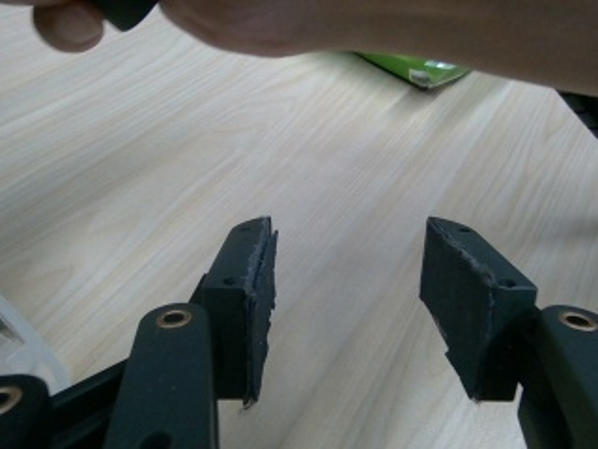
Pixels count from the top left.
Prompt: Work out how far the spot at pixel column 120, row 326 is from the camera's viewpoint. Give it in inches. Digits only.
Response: 7.3

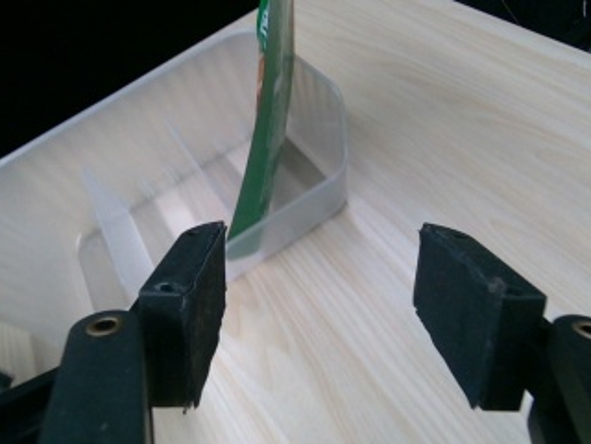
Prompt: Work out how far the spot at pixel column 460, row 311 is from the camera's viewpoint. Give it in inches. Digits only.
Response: 3.3

